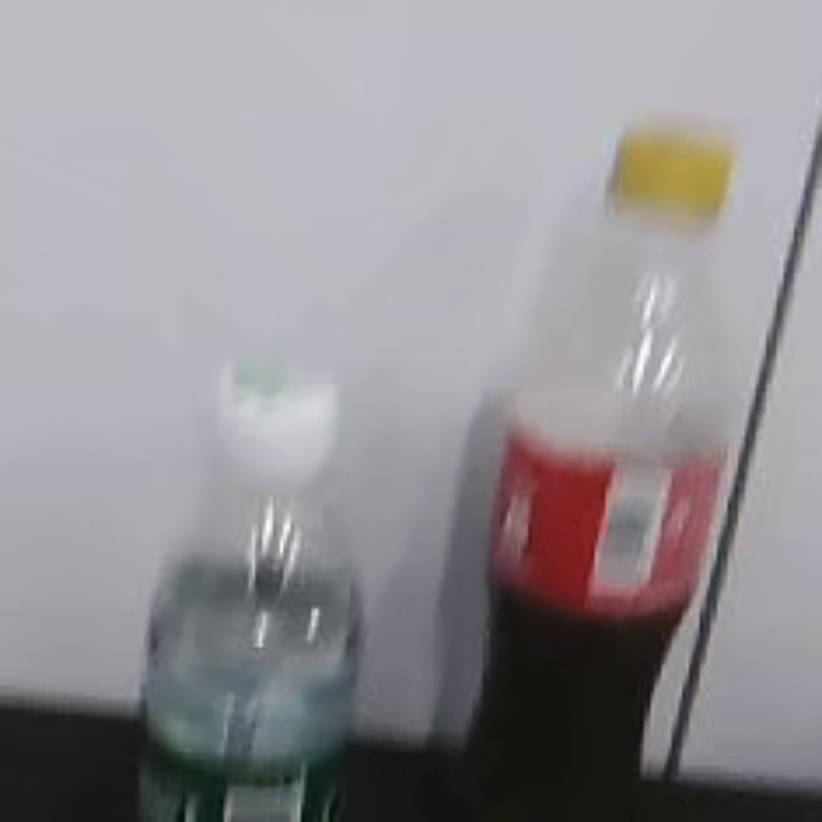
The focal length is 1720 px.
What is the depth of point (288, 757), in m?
0.450
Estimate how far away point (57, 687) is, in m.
0.604
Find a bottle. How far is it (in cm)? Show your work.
Location: (253, 624)
Opposite edges: (149, 669), (351, 689)
Size in pixels = sqrt((351 - 149)^2 + (689 - 669)^2) = 203 px
True size ≈ 5.3 cm
Distance from the camera = focal length * true size / size in pixels = 1720 * 5.3 / 203 = 44.9 cm
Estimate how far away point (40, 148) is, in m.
0.521
